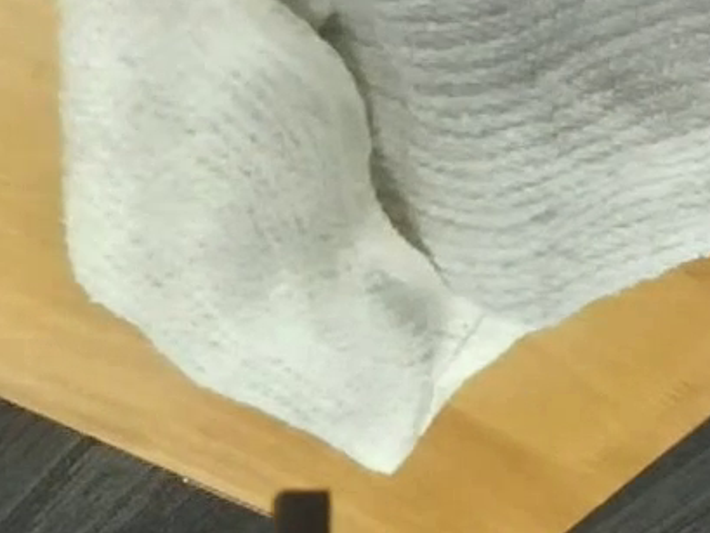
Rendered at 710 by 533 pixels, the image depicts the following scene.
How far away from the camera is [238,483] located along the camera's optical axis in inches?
16.10

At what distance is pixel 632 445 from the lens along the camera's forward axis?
0.410 meters

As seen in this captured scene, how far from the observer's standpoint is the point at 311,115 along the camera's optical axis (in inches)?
11.22

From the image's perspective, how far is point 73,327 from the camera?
36.4 centimetres

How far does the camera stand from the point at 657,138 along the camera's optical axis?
0.912ft

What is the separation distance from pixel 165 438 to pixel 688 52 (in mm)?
201

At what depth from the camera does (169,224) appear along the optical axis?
31.2 cm

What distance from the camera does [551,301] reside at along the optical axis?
293 millimetres

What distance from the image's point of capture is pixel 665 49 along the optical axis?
0.900ft

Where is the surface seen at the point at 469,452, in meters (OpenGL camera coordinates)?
(0.037, -0.060, -0.409)

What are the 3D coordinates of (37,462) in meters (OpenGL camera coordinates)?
(-0.430, -0.266, -1.695)

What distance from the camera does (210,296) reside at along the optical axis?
0.326m

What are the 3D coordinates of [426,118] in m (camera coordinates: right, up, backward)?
(0.015, 0.030, -0.269)

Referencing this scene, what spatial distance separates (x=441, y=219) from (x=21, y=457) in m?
1.508
